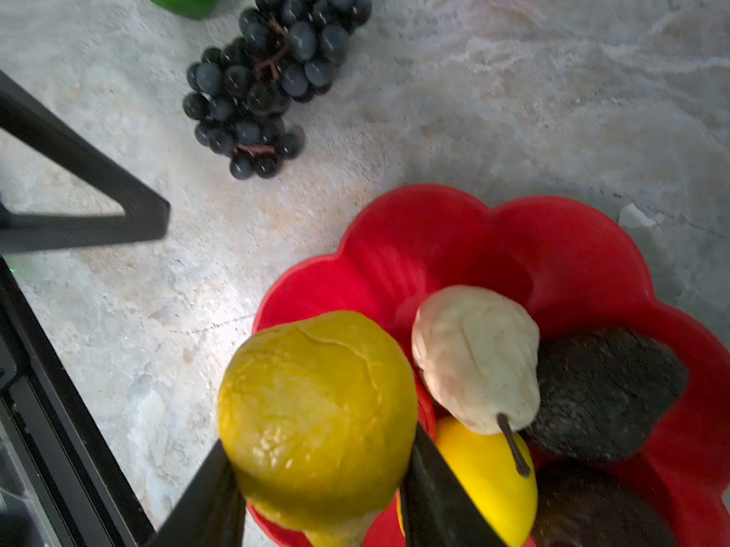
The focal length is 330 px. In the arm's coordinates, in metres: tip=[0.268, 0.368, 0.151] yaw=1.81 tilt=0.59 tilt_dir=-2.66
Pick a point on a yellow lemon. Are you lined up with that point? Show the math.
Yellow lemon: at (317, 396)
Spot straight below the gripper: (320, 437)
Gap right in the image ≈ 0.004 m
Gap up in the image ≈ 0.019 m
Image right, in the arm's axes = (cos(yaw), sin(yaw)) = (cos(1.81), sin(1.81)) = (-0.237, 0.972)
Image up, in the arm's axes = (-sin(yaw), cos(yaw)) = (-0.972, -0.237)
Move = gap right × image right + gap up × image up = 0.004 × (-0.237, 0.972) + 0.019 × (-0.972, -0.237) = (-0.019, -0.001) m
New position = tip + move = (0.268, 0.368) + (-0.019, -0.001) = (0.249, 0.367) m
Length of the move = √((-0.019)² + (-0.001)²) = 0.019 m
Lined up (within 0.02 m)? 0.019 < 0.02, so yes
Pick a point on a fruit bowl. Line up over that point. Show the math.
Fruit bowl: at (537, 248)
Spot straight below the gripper: (320, 437)
Gap right in the image ≈ 0.110 m
Gap up in the image ≈ 0.062 m
Image right, in the arm's axes = (cos(yaw), sin(yaw)) = (cos(1.81), sin(1.81)) = (-0.237, 0.972)
Image up, in the arm's axes = (-sin(yaw), cos(yaw)) = (-0.972, -0.237)
Move = gap right × image right + gap up × image up = 0.110 × (-0.237, 0.972) + 0.062 × (-0.972, -0.237) = (-0.086, 0.092) m
New position = tip + move = (0.268, 0.368) + (-0.086, 0.092) = (0.182, 0.460) m
Length of the move = √((-0.086)² + 0.092²) = 0.126 m
Lined up before the move (within 0.02 m)? 0.126 ≥ 0.02, so no
